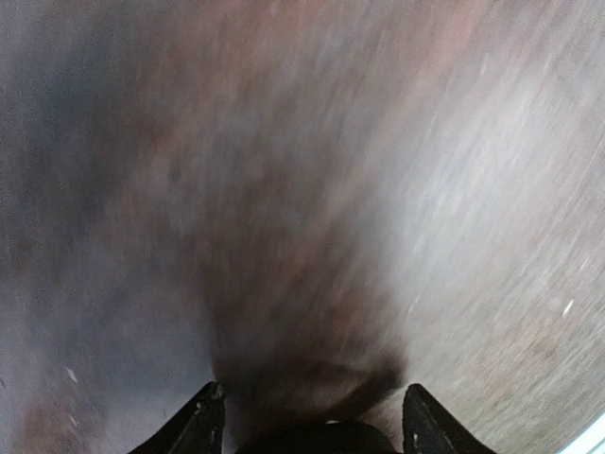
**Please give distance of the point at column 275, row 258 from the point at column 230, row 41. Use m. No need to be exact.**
0.05 m

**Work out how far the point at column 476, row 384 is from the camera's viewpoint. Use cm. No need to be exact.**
10 cm

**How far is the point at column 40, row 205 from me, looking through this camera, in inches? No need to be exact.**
3 in

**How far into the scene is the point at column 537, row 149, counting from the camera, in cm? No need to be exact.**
7 cm

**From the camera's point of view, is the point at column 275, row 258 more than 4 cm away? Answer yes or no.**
yes

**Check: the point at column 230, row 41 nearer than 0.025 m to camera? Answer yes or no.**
no

